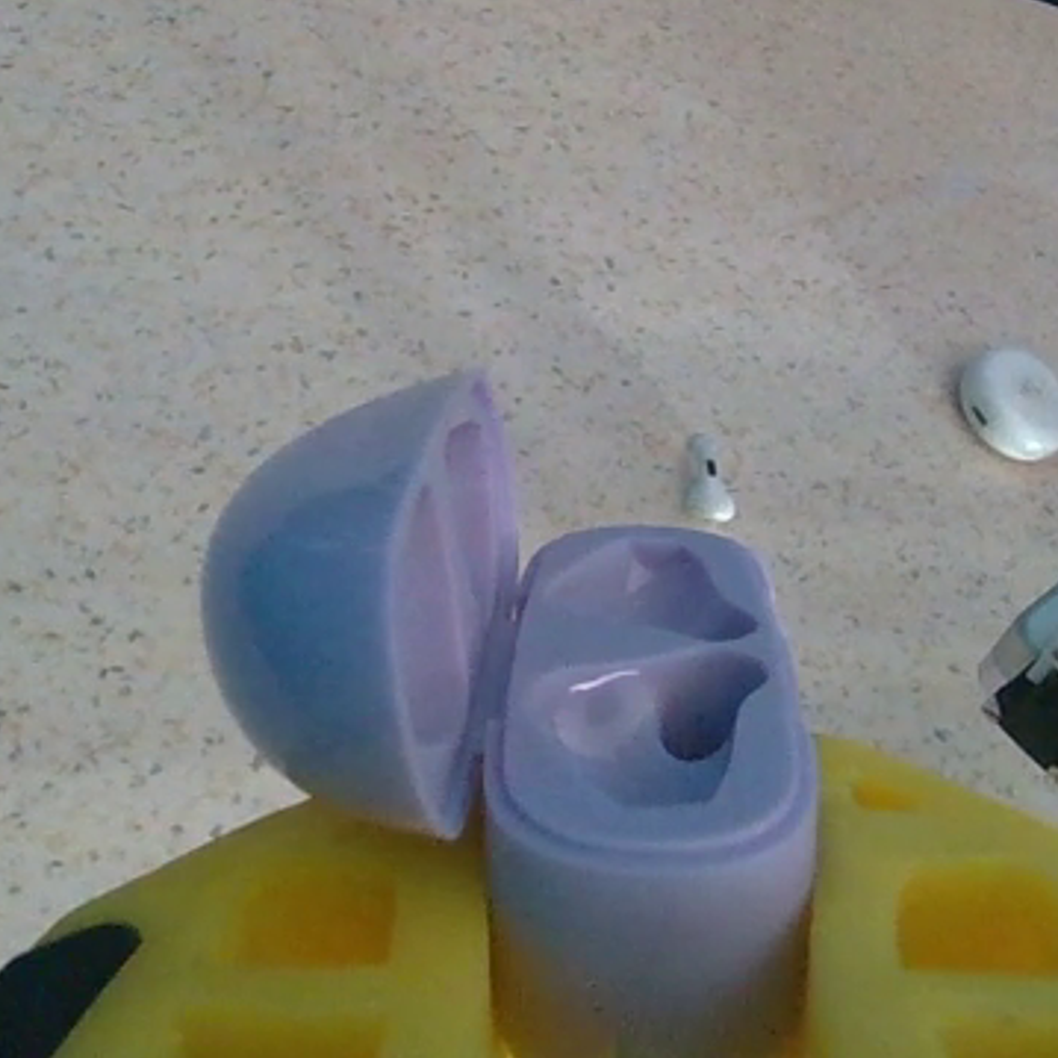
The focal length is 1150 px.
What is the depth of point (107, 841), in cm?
26.0
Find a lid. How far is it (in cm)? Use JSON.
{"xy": [361, 555], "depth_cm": 6.4}
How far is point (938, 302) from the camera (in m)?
0.50
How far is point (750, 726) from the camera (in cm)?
7.1
